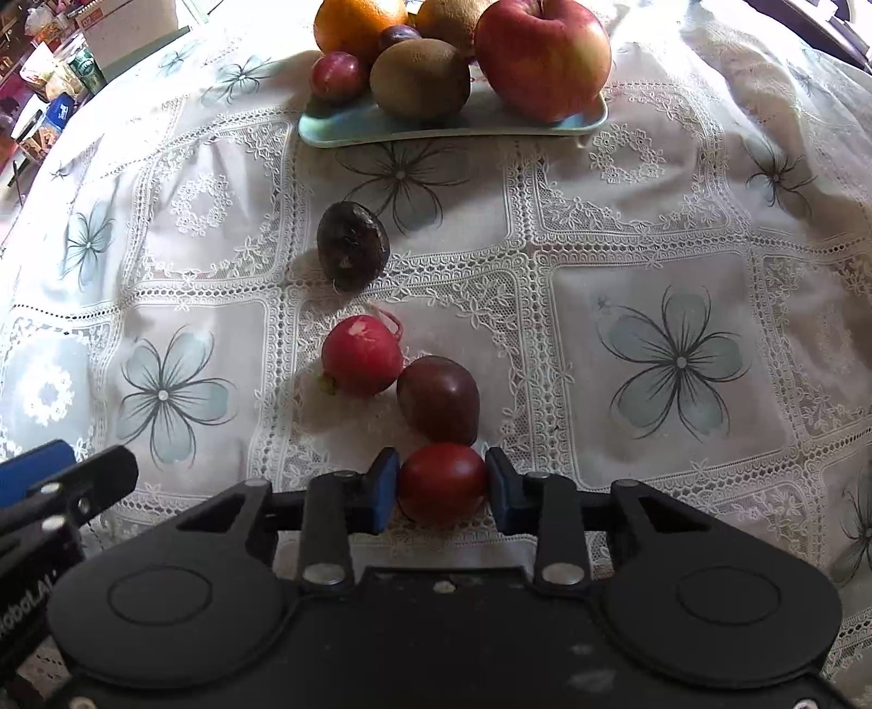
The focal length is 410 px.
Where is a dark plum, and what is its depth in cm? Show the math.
Location: (438, 398)
Opposite edges: (396, 394), (480, 403)
Size in the image = √((480 − 396)² + (403 − 394)²) = 84 px
Physical size ≈ 3.6 cm
Distance = focal length × physical size / size in the image = 410 × 3.6 / 84 = 17.6 cm
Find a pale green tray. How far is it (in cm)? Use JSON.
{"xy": [348, 133], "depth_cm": 21.8}
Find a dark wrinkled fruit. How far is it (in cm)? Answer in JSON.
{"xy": [353, 245], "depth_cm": 19.5}
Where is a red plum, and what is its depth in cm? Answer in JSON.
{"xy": [442, 481], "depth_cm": 12.7}
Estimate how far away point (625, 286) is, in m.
0.190
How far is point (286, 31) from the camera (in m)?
0.263
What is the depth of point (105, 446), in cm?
17.2
